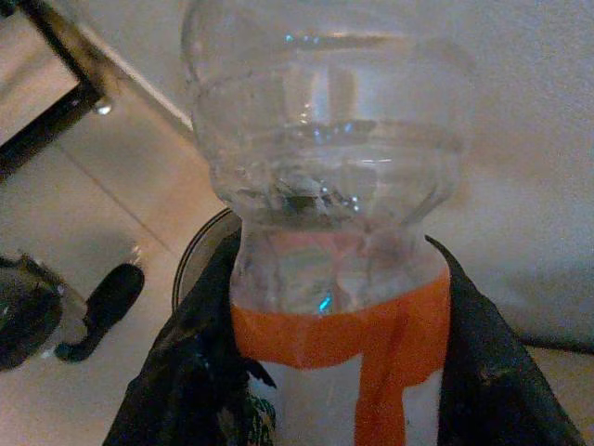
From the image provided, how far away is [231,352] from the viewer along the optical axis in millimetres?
63

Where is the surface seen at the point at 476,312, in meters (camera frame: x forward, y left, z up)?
(0.064, -0.031, -0.016)

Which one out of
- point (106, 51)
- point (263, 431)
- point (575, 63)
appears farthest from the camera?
point (106, 51)

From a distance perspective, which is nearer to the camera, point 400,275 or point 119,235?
point 400,275

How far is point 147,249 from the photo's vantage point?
0.68 m

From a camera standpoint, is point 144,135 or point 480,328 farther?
point 144,135

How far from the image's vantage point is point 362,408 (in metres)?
0.06

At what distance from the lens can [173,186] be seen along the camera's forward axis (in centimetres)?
70.6

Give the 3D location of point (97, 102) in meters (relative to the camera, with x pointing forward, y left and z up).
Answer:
(0.739, 0.395, 0.233)

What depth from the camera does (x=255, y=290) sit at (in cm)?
6.5

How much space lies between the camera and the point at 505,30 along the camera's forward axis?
6.09 inches

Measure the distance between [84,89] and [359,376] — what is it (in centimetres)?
82.9

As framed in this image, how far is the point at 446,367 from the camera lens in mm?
62

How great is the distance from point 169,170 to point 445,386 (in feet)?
2.34

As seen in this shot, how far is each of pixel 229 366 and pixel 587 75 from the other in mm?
172

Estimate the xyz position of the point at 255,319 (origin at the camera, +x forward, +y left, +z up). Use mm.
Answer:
(62, 7, -16)

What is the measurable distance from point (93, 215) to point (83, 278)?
0.380 feet

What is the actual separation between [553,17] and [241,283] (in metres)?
0.16

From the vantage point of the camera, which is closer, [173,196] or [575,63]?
[575,63]

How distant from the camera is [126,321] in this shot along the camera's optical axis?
0.64m

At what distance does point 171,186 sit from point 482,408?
0.71 meters

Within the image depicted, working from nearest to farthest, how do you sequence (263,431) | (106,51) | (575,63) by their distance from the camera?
(263,431) < (575,63) < (106,51)

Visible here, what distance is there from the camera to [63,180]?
2.302ft
